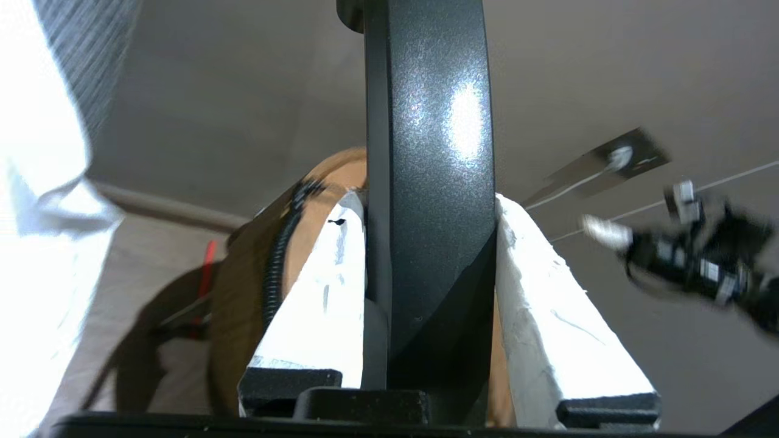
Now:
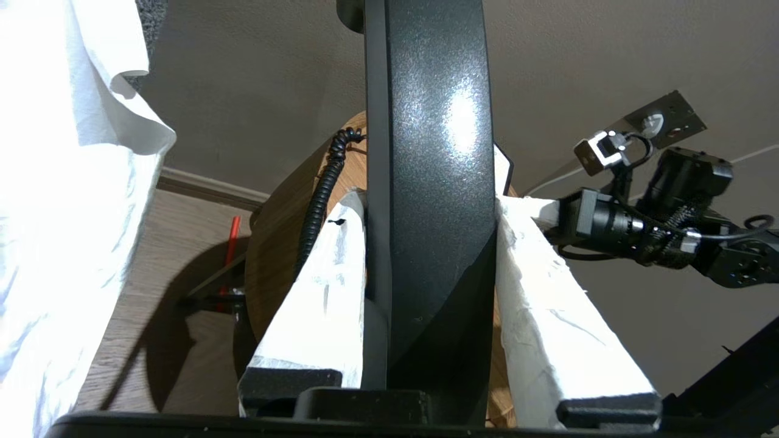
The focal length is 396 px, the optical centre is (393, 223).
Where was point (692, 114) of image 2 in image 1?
[658, 147]
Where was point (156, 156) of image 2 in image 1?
[107, 230]
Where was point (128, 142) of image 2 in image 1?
[73, 224]
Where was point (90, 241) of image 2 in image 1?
[30, 324]
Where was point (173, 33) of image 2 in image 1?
[140, 74]
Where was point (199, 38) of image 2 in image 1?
[167, 78]
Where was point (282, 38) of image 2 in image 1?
[251, 78]
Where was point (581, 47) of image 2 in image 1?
[547, 88]
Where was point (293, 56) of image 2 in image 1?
[263, 95]
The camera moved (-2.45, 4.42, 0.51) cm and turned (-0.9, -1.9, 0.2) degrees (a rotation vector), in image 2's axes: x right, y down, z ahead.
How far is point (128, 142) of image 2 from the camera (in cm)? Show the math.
Match in image 1: (73, 224)
Lens distortion: small
Corrected for the turn = (73, 224) rotated by (0.9, 1.9, -0.2) degrees = (94, 219)
Disparity in y = 219 - 142 = 77 px
Pixels from centre = 219 - 223 = -4 px
Depth = (focal length × move down - pixels from centre × move ahead) / disparity = (396 × 4.42 - (-4) × 0.51) / 77 = (1750.32 - (-2.04)) / 77 = 1752.36 / 77 = 22.8 cm
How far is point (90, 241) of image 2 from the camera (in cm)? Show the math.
Match in image 1: (30, 324)
Lens distortion: small
Corrected for the turn = (30, 324) rotated by (0.9, 1.9, -0.2) degrees = (55, 316)
Disparity in y = 316 - 241 = 75 px
Pixels from centre = 316 - 223 = 93 px
Depth = (focal length × move down - pixels from centre × move ahead) / disparity = (396 × 4.42 - 93 × 0.51) / 75 = (1750.32 - 47.43) / 75 = 1702.89 / 75 = 22.7 cm
